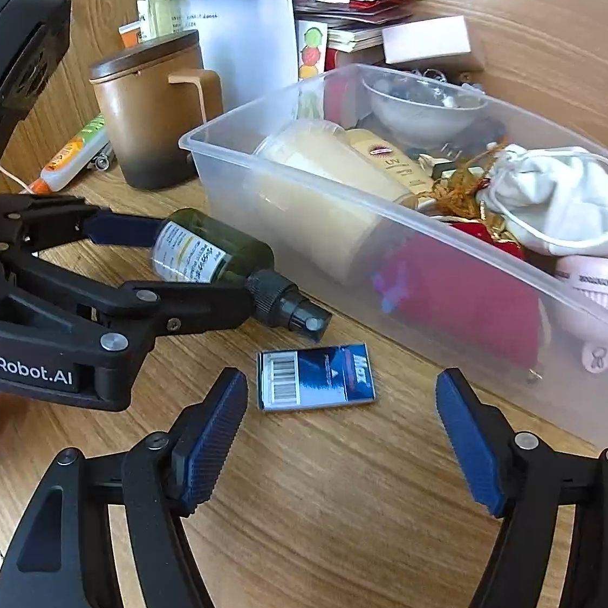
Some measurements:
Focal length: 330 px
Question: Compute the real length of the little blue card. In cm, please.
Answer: 4.8 cm.

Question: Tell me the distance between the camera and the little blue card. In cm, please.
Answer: 13.5 cm.

